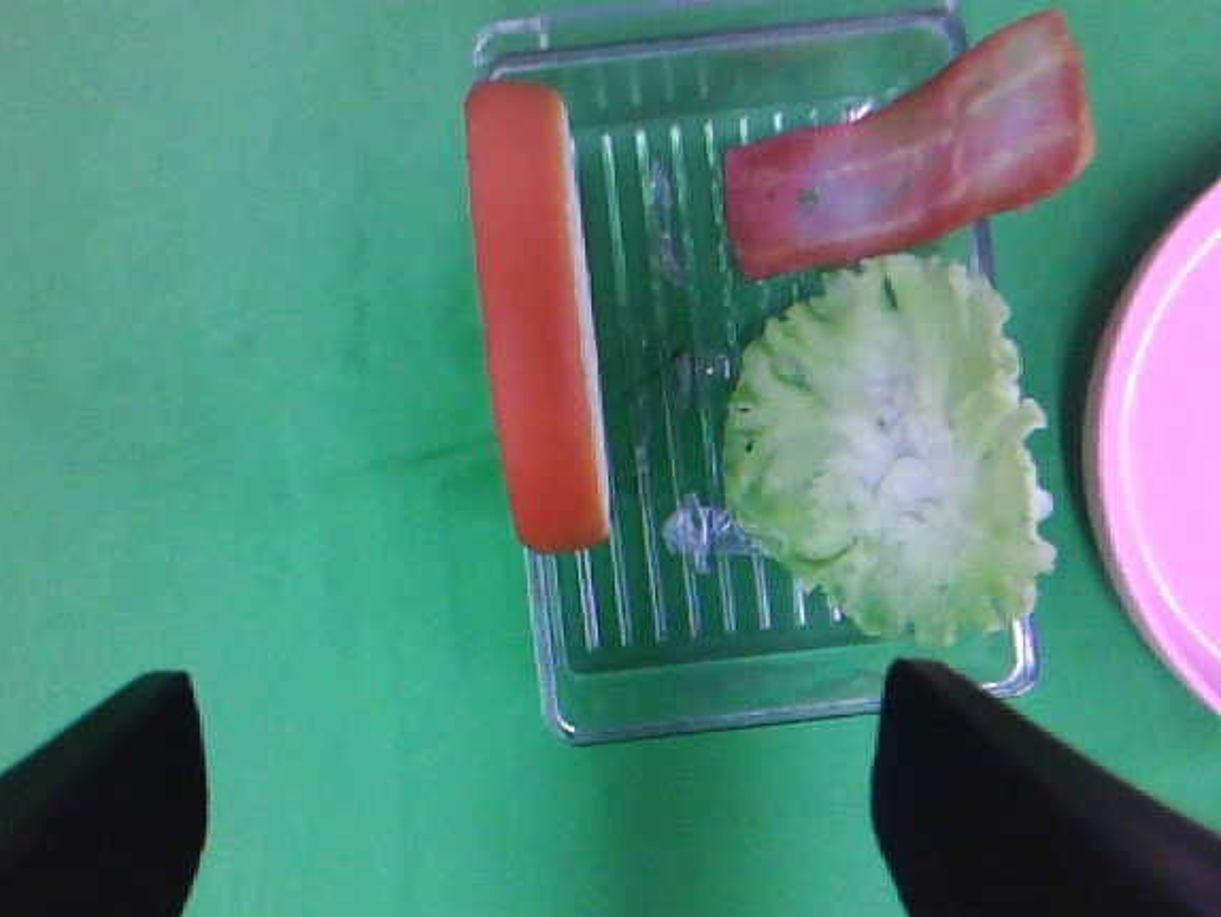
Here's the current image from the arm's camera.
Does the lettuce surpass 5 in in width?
nope
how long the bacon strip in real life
4.2 in, roughly.
